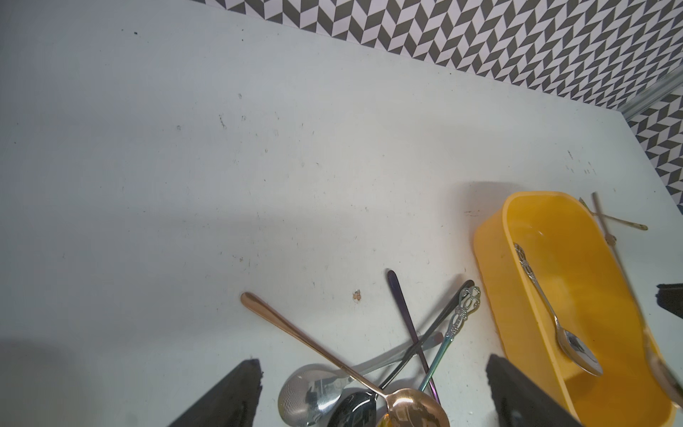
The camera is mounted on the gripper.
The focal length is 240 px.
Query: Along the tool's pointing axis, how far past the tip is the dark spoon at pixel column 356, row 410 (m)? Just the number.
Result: 0.059
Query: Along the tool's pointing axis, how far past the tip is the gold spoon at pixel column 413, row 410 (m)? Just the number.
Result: 0.066
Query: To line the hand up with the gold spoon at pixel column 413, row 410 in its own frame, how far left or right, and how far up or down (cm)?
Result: right: 4.8, then down: 15.5
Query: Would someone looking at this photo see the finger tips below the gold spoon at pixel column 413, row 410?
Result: no
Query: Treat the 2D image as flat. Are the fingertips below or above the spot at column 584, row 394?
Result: above
